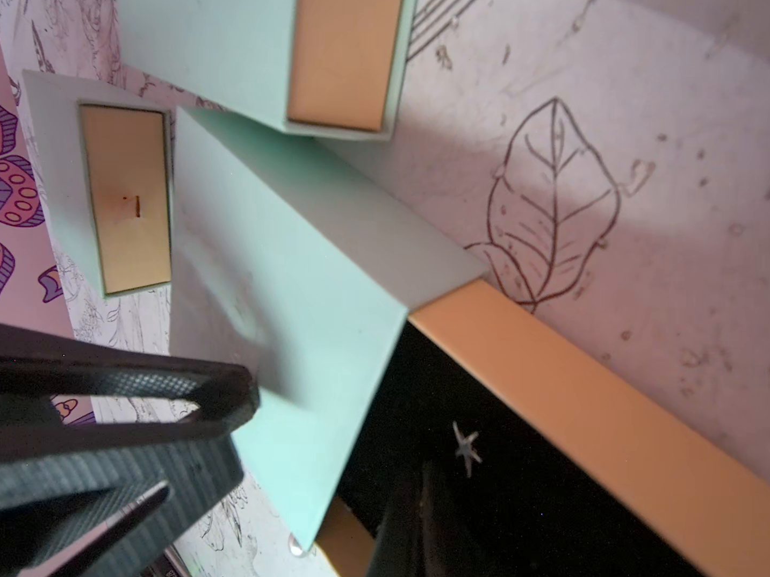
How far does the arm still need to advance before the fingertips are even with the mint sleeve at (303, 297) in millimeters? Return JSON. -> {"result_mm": 12}
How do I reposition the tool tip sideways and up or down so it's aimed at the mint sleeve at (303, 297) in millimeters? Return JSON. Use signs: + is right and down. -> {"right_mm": -28, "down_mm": -46}
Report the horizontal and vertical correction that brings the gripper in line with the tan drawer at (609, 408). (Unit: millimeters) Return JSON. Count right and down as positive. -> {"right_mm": 35, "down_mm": -38}
